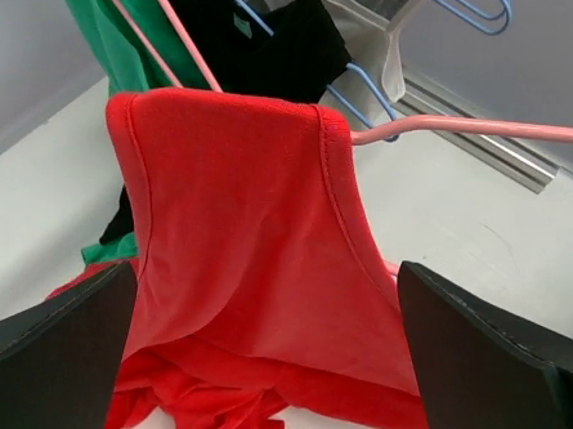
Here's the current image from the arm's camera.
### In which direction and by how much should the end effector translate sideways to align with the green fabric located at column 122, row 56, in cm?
left: 12.6 centimeters

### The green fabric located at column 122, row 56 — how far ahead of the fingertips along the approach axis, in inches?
11.8 inches

